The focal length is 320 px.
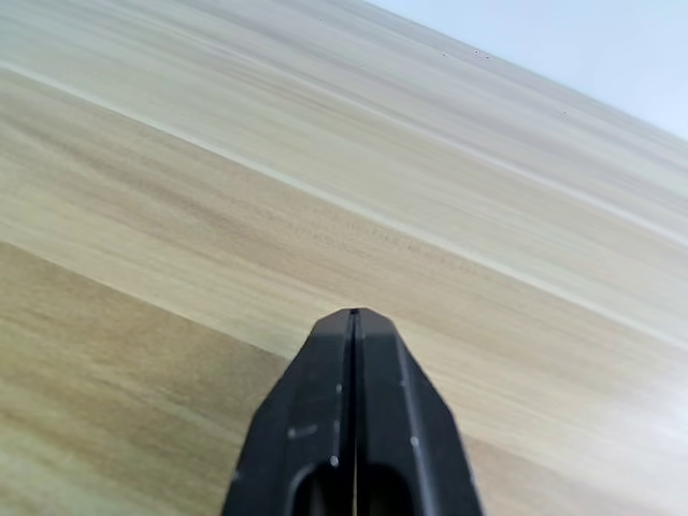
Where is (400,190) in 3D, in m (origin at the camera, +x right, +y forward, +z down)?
(0.030, 0.187, -0.051)

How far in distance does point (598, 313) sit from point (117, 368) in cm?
20.6

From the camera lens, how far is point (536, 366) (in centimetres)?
13.4

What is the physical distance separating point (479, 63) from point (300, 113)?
1.053ft

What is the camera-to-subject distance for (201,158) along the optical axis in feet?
0.528

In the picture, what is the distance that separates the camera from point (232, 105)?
0.195 m

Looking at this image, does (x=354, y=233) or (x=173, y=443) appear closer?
(x=173, y=443)

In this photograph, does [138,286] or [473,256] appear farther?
[473,256]

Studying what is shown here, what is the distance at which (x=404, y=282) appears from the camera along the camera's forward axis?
5.76 inches

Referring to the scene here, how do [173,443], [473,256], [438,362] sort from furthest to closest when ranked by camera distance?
1. [473,256]
2. [438,362]
3. [173,443]

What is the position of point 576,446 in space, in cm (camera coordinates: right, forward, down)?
(8.1, 11.6, 6.0)

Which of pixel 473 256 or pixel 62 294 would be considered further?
pixel 473 256

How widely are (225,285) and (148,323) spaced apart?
0.090 ft

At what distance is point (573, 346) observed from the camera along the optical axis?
5.74 inches

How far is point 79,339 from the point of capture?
10.2 centimetres

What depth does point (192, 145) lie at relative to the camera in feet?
0.540

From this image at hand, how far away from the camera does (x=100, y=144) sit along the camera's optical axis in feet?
0.495

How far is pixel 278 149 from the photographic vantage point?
18.0 centimetres

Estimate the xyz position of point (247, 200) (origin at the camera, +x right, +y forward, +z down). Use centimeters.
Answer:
(-4.7, 15.2, -3.7)

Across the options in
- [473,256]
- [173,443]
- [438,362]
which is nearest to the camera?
[173,443]

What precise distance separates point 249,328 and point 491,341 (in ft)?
0.322

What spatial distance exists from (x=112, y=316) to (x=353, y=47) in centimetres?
32.6
